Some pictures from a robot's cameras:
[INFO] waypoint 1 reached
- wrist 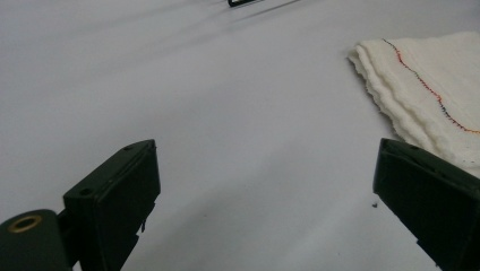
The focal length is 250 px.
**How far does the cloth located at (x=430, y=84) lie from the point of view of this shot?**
0.192 m

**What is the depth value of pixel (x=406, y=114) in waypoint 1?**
0.177 m

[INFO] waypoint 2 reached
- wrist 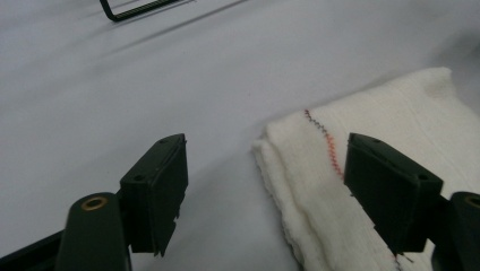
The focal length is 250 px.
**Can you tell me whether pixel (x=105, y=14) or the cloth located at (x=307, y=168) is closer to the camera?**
the cloth located at (x=307, y=168)

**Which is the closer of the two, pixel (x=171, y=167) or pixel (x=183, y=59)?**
pixel (x=171, y=167)

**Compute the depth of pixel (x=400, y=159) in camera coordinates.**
0.076 m

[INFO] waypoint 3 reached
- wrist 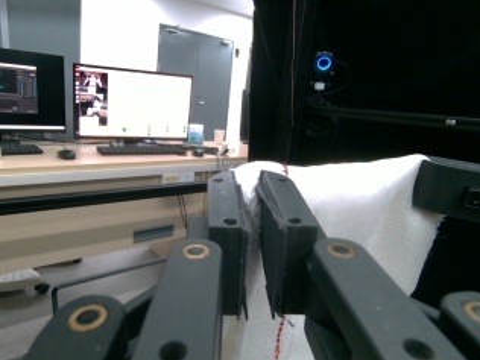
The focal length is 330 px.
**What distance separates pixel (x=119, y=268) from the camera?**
1.918 m

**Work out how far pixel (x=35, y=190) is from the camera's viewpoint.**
1.158 m

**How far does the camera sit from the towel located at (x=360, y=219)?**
0.162 m

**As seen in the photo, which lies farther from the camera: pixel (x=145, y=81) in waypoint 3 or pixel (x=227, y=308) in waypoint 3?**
pixel (x=145, y=81) in waypoint 3

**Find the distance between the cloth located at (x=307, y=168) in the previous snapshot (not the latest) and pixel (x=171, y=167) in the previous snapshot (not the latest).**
0.074 m

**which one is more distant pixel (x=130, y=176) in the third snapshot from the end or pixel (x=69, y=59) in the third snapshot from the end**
pixel (x=69, y=59) in the third snapshot from the end

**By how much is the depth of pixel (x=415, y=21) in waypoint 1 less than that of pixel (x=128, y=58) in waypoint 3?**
3.984 m

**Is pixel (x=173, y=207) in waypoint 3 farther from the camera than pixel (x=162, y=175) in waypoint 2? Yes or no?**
yes

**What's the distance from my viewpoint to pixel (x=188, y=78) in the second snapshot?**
0.157 m

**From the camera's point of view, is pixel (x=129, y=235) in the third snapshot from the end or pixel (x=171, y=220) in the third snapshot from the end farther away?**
pixel (x=171, y=220) in the third snapshot from the end

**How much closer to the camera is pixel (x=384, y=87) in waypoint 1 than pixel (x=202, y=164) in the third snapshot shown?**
1.427 m

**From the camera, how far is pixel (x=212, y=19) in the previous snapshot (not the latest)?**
0.185 m

